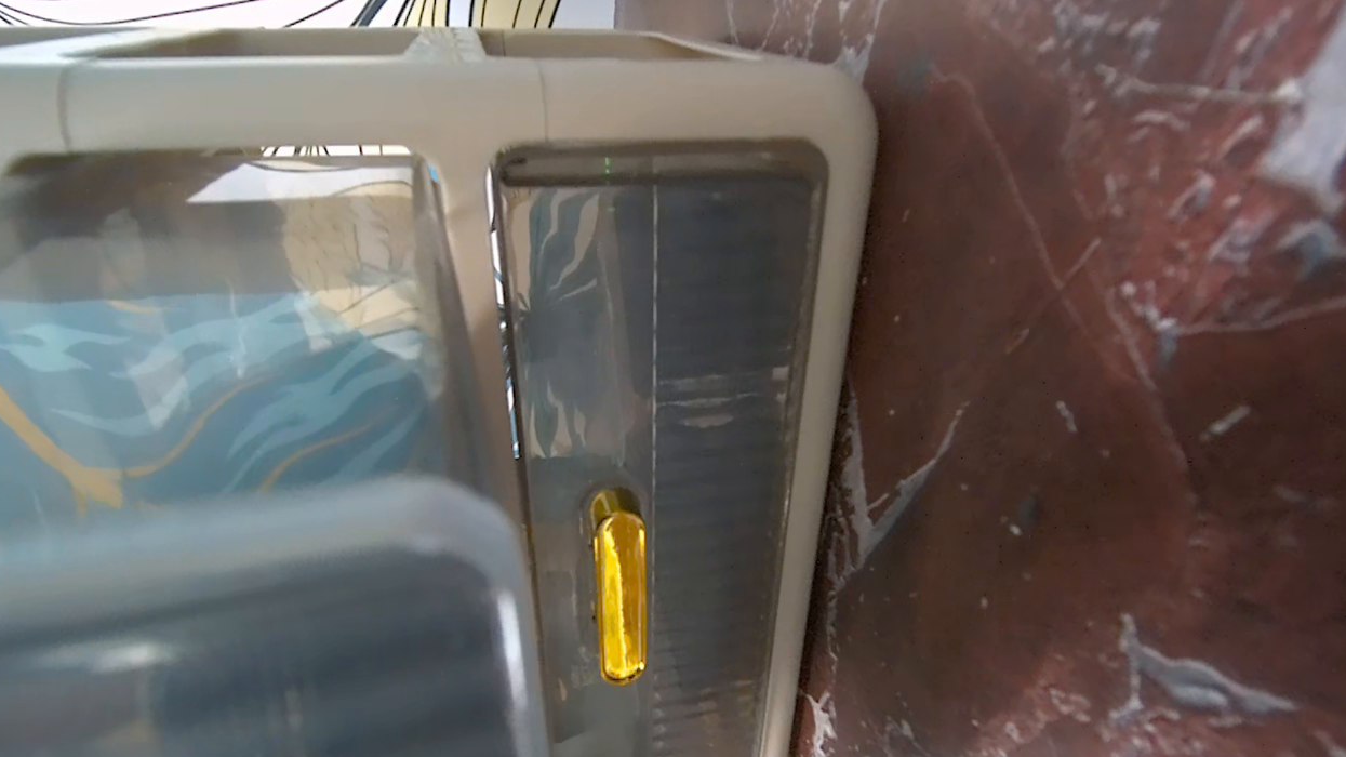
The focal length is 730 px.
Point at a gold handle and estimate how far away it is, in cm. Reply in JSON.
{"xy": [622, 534], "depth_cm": 16.9}
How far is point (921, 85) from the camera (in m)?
0.137
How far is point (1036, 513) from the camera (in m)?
0.119
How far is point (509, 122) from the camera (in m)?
0.131
